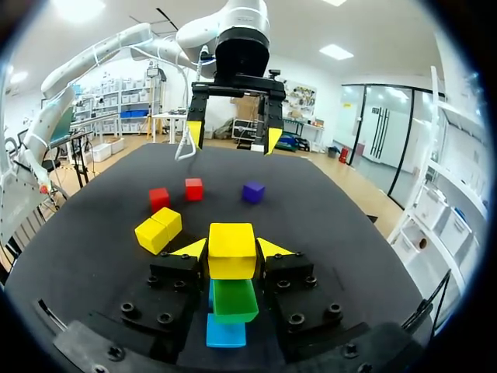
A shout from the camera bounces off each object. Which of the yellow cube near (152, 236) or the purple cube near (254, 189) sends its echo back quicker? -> the yellow cube
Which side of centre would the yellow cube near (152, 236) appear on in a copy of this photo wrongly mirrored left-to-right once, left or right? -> right
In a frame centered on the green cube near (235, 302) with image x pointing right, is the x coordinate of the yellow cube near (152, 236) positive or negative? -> negative
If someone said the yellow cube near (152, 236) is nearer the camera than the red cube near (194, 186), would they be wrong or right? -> right
